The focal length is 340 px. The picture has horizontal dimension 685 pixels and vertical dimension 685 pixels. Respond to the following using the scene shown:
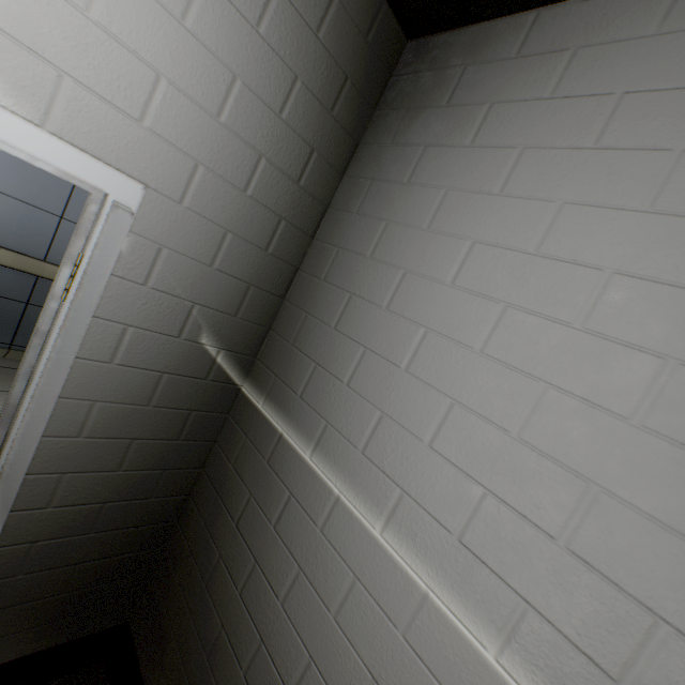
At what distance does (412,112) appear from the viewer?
4.84ft

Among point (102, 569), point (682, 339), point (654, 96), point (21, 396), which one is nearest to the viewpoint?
point (682, 339)

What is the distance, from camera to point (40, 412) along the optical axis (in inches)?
35.5

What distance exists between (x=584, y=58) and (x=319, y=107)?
3.10ft

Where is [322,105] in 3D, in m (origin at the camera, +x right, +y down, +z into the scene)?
(-0.08, -1.01, 1.46)

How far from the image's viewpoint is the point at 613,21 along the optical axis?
3.38ft

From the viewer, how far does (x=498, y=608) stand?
34.1 inches

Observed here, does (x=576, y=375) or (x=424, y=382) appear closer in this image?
(x=576, y=375)

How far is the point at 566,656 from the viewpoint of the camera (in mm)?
765

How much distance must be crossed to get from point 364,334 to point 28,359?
47.0 inches

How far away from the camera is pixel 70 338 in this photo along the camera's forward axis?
880 mm

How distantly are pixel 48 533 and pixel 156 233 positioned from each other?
4.38 feet

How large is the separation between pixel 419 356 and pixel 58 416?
1.36 meters

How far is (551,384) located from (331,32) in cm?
155

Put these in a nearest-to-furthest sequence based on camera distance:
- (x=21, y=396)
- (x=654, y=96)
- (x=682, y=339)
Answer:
1. (x=682, y=339)
2. (x=654, y=96)
3. (x=21, y=396)

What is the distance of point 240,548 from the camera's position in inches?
59.2

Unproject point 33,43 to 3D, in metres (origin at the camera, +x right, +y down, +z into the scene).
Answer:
(-0.81, -0.79, 0.90)

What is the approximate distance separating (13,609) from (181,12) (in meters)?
2.39

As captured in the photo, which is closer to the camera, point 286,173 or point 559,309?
point 559,309

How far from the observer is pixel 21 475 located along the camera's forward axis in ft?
3.05

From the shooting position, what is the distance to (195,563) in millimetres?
1678

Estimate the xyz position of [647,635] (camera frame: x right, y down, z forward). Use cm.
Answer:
(62, 60, 70)

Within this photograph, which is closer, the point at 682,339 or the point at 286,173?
the point at 682,339
